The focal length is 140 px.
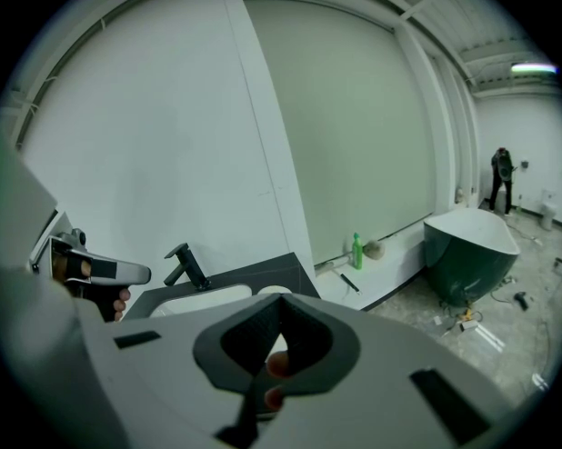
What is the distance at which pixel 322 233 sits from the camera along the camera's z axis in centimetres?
77.8

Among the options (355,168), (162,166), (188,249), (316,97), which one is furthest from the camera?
(355,168)

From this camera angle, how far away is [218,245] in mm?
494

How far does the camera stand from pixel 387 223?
34.06 inches

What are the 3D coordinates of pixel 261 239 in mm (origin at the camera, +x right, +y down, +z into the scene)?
(-74, 57, 517)

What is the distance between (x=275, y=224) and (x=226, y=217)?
0.180 meters

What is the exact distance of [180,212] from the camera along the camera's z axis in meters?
0.433

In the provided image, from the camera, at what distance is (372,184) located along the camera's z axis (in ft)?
2.462

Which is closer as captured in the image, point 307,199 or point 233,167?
point 233,167

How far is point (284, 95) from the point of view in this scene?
0.524 m

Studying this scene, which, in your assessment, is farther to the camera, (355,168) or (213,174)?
(355,168)

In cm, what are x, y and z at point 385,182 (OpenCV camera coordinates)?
(69.6, -28.2, 76.5)

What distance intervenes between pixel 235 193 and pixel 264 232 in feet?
0.574

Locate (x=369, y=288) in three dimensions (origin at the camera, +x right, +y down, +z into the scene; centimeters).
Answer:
(56.8, 41.4, 74.5)

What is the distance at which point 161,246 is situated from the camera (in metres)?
0.447

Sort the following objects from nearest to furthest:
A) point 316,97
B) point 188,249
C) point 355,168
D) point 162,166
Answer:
1. point 162,166
2. point 188,249
3. point 316,97
4. point 355,168

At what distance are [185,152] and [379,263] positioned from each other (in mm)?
1119

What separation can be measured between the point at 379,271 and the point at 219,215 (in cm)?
92.6

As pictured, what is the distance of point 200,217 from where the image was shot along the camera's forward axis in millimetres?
455

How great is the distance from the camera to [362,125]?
633 millimetres

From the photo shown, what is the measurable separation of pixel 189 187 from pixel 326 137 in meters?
0.671

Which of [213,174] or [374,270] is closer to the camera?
[213,174]

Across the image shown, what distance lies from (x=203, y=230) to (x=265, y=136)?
0.398 m
